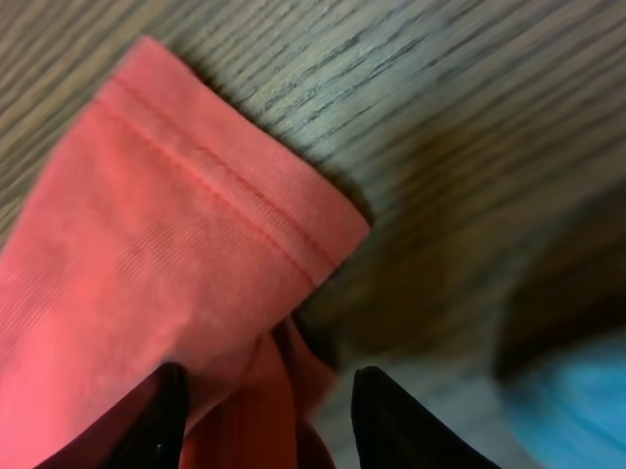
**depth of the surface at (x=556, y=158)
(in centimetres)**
9.1 centimetres

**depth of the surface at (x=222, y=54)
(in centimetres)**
10.2 centimetres

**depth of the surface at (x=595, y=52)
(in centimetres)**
8.7 centimetres

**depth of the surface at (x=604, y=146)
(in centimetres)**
8.9 centimetres

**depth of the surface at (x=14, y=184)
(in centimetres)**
12.4 centimetres

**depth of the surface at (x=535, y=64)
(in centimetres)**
8.9 centimetres

